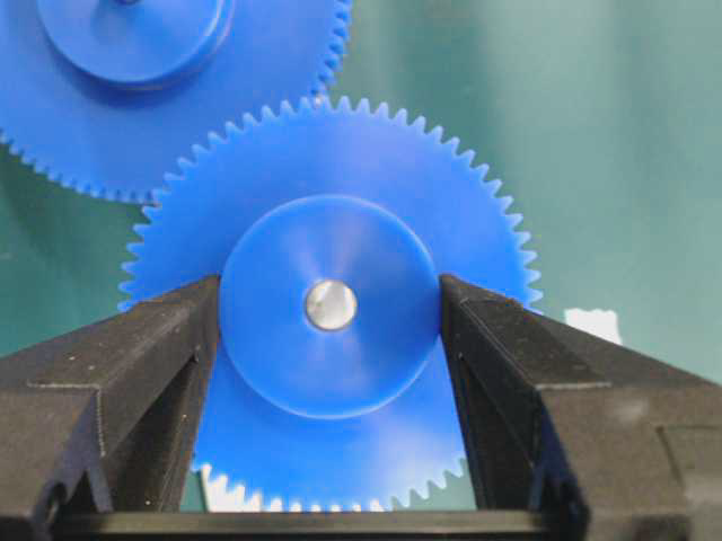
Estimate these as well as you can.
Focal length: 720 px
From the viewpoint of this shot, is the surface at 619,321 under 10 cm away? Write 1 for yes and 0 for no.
0
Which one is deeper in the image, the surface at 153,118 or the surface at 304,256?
the surface at 153,118
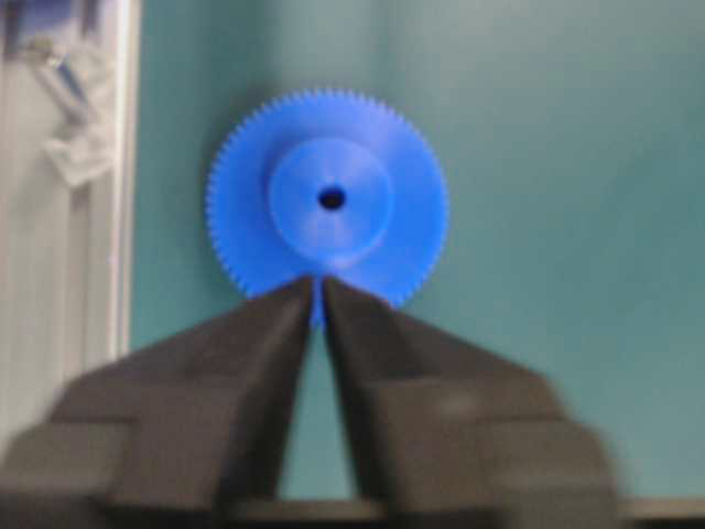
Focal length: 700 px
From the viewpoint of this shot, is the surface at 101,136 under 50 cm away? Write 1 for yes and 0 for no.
1
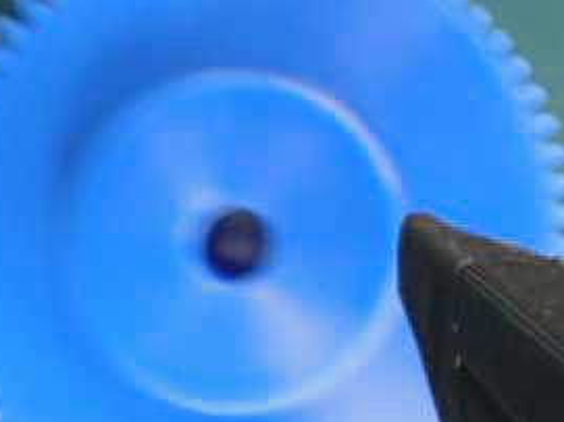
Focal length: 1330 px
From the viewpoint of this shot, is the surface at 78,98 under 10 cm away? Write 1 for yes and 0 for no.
0
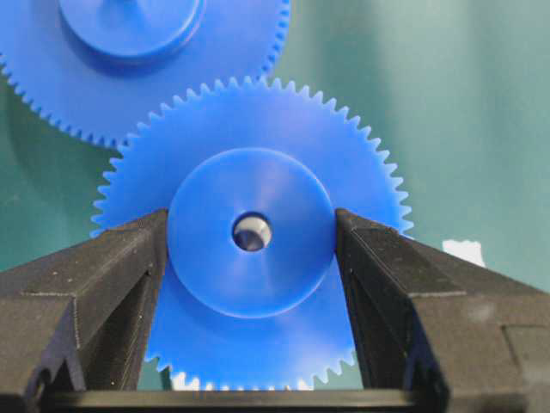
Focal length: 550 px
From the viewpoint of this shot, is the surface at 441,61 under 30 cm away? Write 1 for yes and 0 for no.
1
